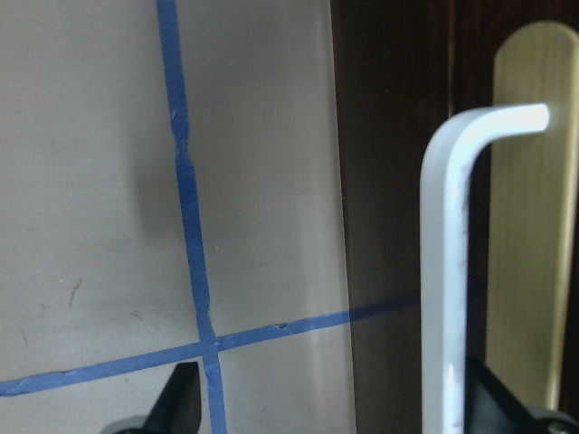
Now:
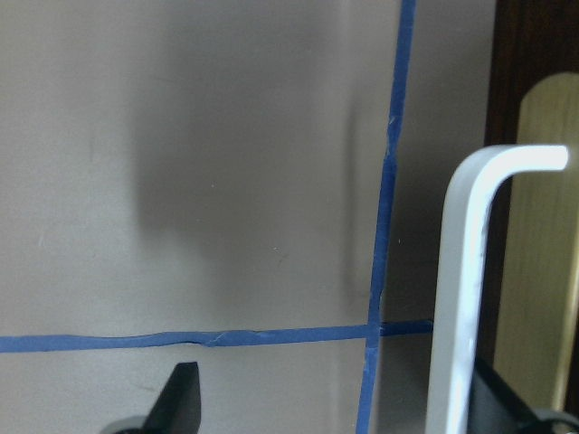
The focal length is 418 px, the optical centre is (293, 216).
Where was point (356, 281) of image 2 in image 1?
[175, 299]
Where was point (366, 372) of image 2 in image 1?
[211, 391]
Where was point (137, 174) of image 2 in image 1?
out of view
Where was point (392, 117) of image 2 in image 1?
[173, 111]
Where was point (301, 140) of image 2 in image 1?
[61, 155]
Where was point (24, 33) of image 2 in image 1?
out of view
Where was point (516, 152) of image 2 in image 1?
moved
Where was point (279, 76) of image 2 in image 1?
[10, 84]
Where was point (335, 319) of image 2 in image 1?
[158, 343]
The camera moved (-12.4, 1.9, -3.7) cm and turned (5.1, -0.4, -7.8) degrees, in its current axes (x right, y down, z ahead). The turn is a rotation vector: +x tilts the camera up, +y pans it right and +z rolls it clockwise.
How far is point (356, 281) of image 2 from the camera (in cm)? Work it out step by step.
Same point in image 1: (175, 299)
Lens distortion: small
Corrected for the turn = (175, 299) rotated by (-5.1, 0.4, 7.8) degrees = (163, 321)
Parallax in x = 163 - 356 = -193 px
Pixels from centre = 163 - 293 = -130 px
Depth = (focal length · move right - pixels from centre · move ahead) / parallax = (418 · (-12.4) - (-130) · (-3.7)) / (-193) = (-5183.2 - 481) / (-193) = -5664.2 / (-193) = 29.3 cm
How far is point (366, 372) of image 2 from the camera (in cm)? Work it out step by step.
Same point in image 1: (211, 391)
Lens distortion: small
Corrected for the turn = (211, 391) rotated by (-5.1, 0.4, 7.8) degrees = (184, 423)
Parallax in x = 184 - 366 = -182 px
Pixels from centre = 184 - 293 = -109 px
Depth = (focal length · move right - pixels from centre · move ahead) / parallax = (418 · (-12.4) - (-109) · (-3.7)) / (-182) = (-5183.2 - 403.3) / (-182) = -5586.5 / (-182) = 30.7 cm
